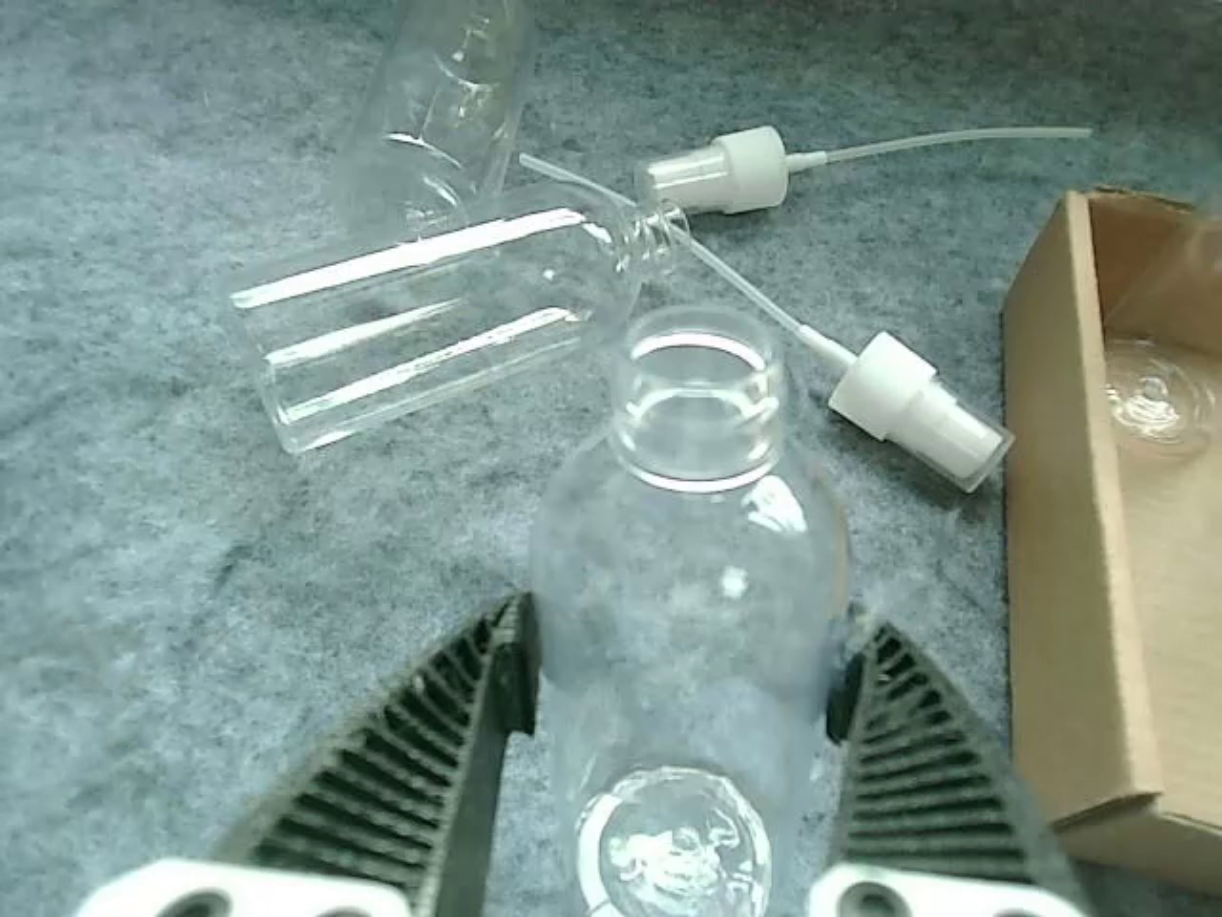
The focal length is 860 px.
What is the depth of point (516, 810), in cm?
16.9
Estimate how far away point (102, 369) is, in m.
0.215
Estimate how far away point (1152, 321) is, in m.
0.244
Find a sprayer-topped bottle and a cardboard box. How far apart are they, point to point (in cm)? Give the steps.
Sprayer-topped bottle: pixel (426, 151), depth ≈ 27.0 cm
Cardboard box: pixel (1114, 526), depth ≈ 17.0 cm
Offset in the image plane ≈ 19.3 cm
Depth offset = 27.0 − 17.0 = 10.0 cm
Straight-line distance = √(offset in the image plane² + depth offset²) = √(19.3² + 10.0²) = 21.7 cm
